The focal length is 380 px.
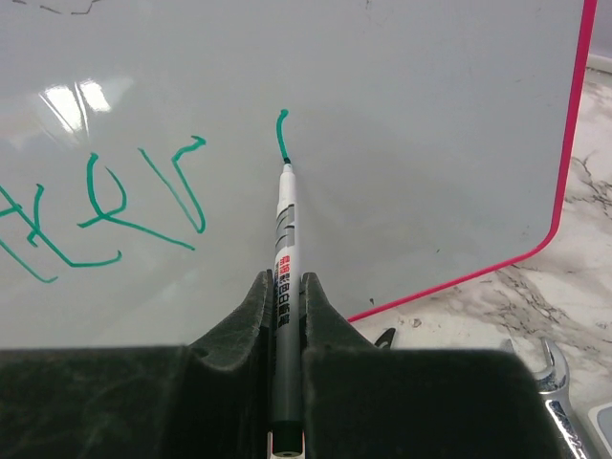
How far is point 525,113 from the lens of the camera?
19.9cm

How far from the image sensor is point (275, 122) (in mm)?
181

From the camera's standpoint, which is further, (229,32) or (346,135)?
(346,135)

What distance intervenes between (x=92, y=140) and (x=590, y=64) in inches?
17.33

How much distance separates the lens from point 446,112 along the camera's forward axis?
0.191 meters

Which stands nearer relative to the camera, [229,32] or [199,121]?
[229,32]

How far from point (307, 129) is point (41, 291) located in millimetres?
188

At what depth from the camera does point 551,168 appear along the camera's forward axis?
0.228 meters

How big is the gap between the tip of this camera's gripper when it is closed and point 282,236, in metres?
0.019

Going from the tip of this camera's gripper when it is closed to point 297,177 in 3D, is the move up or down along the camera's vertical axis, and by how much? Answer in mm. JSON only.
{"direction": "up", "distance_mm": 49}

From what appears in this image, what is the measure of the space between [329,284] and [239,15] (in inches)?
6.80

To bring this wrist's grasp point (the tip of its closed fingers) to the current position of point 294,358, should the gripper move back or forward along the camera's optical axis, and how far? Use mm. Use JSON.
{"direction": "back", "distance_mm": 46}

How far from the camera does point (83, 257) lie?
0.215m

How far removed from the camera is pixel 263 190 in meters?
0.204

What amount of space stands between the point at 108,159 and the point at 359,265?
0.530ft

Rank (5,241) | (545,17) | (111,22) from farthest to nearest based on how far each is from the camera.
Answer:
1. (5,241)
2. (545,17)
3. (111,22)

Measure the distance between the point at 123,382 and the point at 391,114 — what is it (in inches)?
7.09

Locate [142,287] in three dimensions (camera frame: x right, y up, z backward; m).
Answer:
(-0.105, -0.035, -0.235)

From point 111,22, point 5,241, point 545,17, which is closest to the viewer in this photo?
point 111,22

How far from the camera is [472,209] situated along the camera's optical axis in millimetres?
239

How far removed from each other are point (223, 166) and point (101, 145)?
0.057 metres

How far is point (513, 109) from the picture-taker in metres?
0.196

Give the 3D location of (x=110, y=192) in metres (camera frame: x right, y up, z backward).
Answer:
(-0.103, 0.020, -0.192)

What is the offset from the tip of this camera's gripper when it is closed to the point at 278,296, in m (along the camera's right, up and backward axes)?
(-0.004, -0.002, 0.024)

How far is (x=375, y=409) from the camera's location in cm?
3.1

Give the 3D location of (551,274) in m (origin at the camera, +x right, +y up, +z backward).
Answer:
(0.190, -0.033, -0.291)

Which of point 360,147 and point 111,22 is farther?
point 360,147
